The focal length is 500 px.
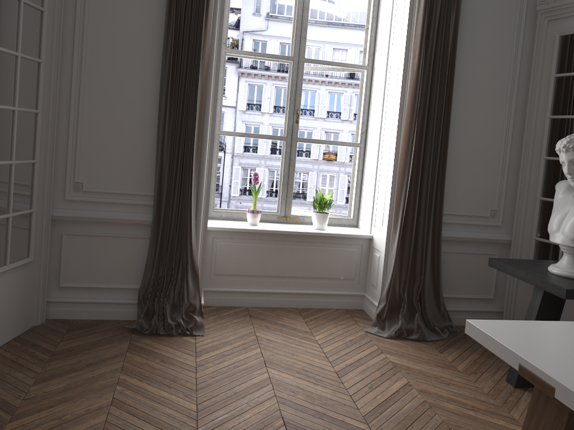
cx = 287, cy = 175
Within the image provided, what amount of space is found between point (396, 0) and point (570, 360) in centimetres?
333

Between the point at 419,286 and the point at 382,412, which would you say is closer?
the point at 382,412

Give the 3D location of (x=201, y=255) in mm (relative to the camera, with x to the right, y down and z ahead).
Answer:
(-662, 622, 3839)

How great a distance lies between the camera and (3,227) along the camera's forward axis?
3.06 m

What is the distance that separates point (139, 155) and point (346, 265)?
6.70ft

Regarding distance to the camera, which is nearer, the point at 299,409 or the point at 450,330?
the point at 299,409

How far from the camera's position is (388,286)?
3983mm

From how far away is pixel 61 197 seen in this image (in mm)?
3633

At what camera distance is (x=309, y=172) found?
7.59m

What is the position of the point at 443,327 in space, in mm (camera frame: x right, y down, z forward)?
(1277, 1248, 4037)

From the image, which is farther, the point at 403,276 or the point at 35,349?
the point at 403,276

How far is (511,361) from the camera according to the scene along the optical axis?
1816mm

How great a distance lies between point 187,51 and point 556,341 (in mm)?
2933

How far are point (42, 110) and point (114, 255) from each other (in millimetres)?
1162

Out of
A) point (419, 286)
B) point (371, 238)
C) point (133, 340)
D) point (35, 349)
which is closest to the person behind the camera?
point (35, 349)

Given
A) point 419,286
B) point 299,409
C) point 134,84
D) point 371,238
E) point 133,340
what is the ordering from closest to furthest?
point 299,409
point 133,340
point 134,84
point 419,286
point 371,238

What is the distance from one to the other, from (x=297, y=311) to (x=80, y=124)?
7.64 ft

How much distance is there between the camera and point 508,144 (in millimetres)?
4273

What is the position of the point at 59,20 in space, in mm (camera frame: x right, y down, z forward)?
(-1576, -1072, 3435)

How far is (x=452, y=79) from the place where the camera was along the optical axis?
4.00 m

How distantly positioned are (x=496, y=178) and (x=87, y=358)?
3.46m

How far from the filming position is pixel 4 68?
2938 mm

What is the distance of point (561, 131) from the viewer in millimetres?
3923
